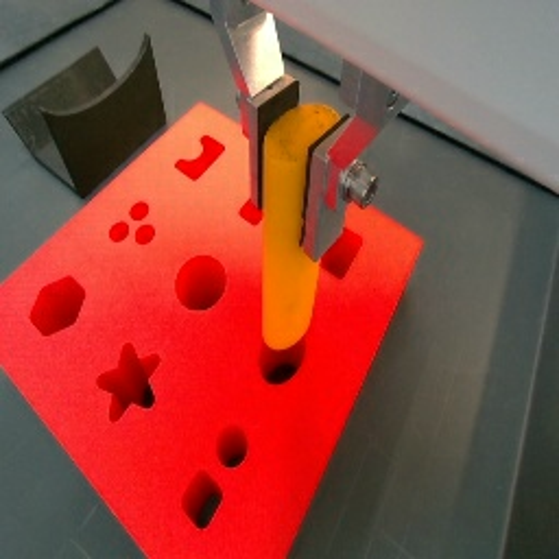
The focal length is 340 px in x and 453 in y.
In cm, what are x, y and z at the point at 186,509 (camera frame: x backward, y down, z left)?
(-18.2, 9.2, 4.6)

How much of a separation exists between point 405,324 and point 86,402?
0.770 feet

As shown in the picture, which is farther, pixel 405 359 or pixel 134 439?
pixel 405 359

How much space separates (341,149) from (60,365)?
19.5 cm

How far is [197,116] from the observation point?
319mm

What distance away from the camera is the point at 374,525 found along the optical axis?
0.216m

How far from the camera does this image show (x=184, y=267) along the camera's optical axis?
0.245 metres

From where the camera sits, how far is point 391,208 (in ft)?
1.113

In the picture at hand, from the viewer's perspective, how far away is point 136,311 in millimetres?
226

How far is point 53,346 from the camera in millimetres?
213

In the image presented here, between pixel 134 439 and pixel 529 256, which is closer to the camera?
pixel 134 439

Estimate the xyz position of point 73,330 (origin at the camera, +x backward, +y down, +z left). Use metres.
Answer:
(-0.218, 0.024, 0.128)

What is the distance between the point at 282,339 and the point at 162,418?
0.077 metres

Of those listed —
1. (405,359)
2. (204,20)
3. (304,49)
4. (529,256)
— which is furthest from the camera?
(204,20)

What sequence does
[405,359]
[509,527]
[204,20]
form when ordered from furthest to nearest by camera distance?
1. [204,20]
2. [405,359]
3. [509,527]

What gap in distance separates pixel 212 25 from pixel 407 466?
0.492m

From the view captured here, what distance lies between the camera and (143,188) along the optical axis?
27.6 cm

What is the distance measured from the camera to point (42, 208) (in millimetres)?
333

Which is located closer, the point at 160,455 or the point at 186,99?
the point at 160,455

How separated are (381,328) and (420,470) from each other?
80 millimetres

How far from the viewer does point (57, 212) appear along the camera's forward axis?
0.330m

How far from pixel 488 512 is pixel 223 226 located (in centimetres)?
23.2

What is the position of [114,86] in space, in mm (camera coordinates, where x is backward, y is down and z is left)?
(-328, -142, 153)
